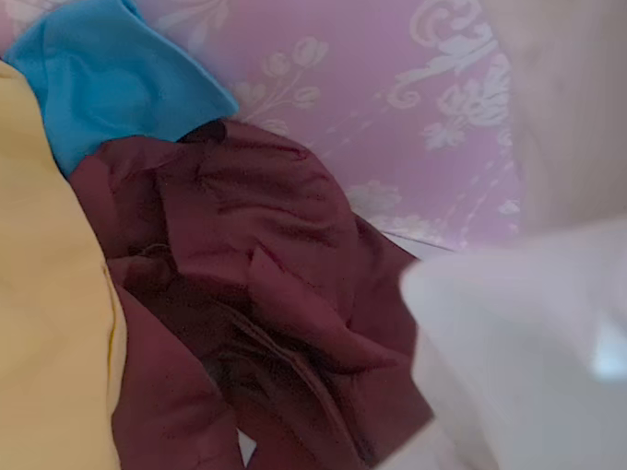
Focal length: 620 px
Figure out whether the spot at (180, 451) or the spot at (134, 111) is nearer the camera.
The spot at (180, 451)

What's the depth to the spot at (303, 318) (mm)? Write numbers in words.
Three hundred thirty millimetres

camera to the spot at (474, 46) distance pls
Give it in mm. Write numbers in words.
Four hundred eighteen millimetres

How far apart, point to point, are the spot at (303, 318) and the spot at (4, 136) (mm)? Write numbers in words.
One hundred ninety-nine millimetres

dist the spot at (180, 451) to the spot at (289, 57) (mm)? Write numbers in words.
Two hundred thirty-eight millimetres

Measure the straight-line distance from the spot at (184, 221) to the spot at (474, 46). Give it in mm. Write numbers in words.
Two hundred fourteen millimetres

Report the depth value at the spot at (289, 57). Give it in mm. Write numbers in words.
Four hundred eight millimetres

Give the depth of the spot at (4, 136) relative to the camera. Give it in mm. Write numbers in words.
Three hundred thirty-nine millimetres

